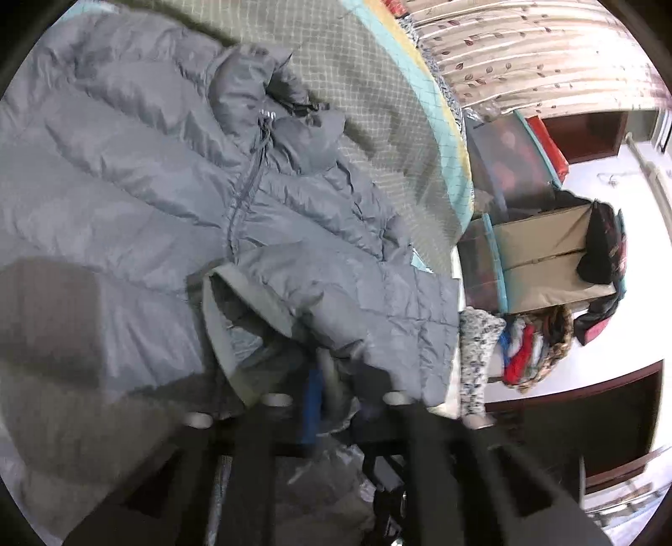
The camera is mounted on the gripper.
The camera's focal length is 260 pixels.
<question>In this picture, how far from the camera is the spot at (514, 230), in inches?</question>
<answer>Approximately 30.4 in.</answer>
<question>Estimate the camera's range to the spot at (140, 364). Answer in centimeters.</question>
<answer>9.0 cm, roughly.</answer>
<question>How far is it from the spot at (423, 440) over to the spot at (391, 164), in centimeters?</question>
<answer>Somewhere around 46.7 cm.</answer>
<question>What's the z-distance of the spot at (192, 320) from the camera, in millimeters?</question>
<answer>116 mm, roughly.</answer>
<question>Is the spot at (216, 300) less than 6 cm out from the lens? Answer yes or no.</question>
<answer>no</answer>
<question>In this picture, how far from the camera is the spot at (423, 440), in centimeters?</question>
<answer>Maybe 6.1 cm.</answer>
